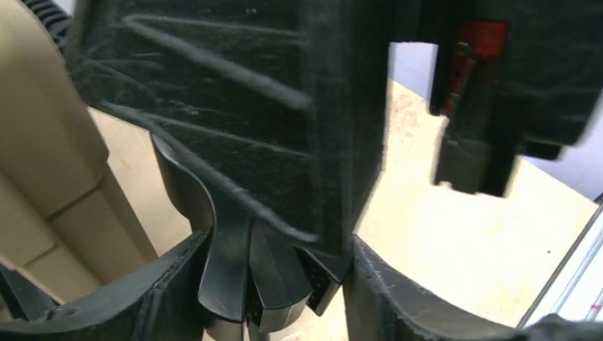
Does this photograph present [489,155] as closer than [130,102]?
Yes

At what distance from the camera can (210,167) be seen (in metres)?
0.069

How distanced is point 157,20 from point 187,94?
0.043ft

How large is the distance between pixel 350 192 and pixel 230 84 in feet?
0.085

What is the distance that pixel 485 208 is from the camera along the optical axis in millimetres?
485

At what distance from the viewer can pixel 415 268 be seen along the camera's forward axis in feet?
1.462

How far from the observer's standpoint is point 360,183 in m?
0.059

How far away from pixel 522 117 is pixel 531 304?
46.1 cm

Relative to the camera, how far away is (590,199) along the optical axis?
499 mm

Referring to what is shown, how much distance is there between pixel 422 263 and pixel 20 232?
419mm

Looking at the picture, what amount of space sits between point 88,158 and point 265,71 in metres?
0.089

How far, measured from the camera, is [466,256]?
452 millimetres

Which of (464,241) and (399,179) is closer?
(464,241)

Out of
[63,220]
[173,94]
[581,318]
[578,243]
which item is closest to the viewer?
[173,94]

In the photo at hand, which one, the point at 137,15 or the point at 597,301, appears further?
the point at 597,301

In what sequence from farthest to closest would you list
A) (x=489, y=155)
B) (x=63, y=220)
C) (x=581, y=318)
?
(x=581, y=318) → (x=63, y=220) → (x=489, y=155)

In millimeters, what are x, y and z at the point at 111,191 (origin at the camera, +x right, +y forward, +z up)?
(-70, 141, -8)

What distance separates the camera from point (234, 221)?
124mm

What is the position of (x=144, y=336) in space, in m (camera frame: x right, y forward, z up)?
(-0.032, 0.078, -0.034)

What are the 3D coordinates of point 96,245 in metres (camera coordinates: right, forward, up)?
(-0.076, 0.141, -0.028)

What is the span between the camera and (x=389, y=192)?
0.502 meters

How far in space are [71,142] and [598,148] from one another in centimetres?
57.1

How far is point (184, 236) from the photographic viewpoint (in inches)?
18.84
